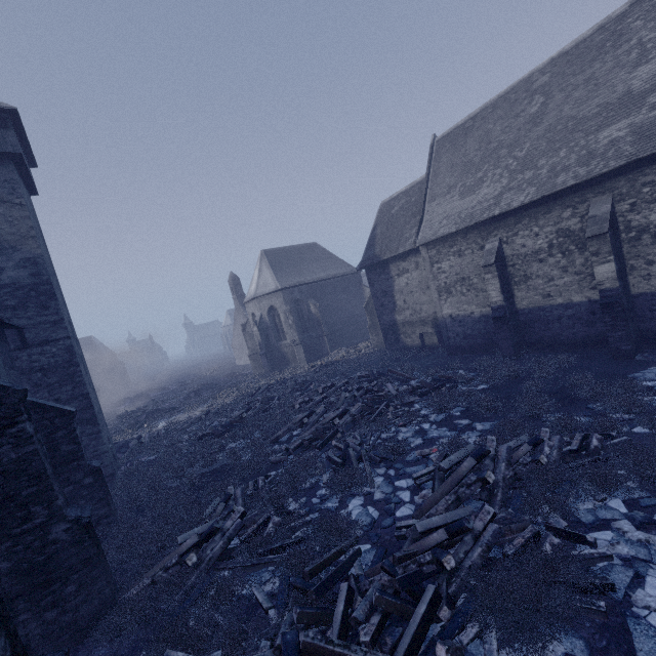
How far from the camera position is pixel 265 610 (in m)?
5.74

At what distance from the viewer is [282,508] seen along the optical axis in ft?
29.0

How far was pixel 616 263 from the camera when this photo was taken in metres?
12.0

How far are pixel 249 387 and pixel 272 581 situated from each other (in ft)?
65.8

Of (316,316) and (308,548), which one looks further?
(316,316)

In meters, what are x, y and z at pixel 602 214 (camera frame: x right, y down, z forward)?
(10.17, -4.20, 12.16)

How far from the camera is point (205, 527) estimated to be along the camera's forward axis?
26.9 ft

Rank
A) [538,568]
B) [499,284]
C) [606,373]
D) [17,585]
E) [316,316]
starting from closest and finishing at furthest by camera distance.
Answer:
[538,568] < [17,585] < [606,373] < [499,284] < [316,316]

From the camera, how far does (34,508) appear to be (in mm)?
6098

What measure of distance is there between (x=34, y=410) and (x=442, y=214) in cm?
1964

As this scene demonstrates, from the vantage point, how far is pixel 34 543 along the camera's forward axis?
6.06 metres

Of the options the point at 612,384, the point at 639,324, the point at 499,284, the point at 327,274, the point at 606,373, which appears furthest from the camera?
the point at 327,274

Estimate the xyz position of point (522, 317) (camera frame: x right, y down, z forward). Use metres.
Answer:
(9.48, -0.52, 16.00)

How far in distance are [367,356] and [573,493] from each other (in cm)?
1950

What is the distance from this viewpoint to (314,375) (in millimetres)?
23219

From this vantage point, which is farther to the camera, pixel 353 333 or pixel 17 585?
pixel 353 333

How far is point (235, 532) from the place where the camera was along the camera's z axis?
300 inches

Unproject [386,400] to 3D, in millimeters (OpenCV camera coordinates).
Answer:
(2511, 3079, 13977)

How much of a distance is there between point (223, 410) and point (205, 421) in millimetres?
1543

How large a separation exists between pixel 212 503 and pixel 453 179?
63.9 feet

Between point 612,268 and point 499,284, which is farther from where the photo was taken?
point 499,284

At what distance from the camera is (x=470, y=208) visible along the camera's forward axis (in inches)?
665

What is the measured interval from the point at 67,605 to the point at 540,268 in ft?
61.2
